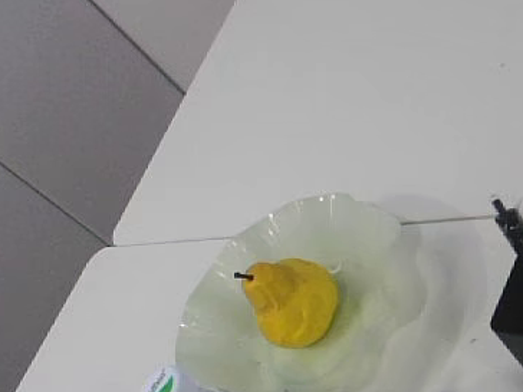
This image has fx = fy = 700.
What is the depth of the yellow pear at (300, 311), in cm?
56.5
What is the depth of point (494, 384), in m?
0.462
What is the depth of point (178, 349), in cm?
62.1
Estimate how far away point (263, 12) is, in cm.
104.2
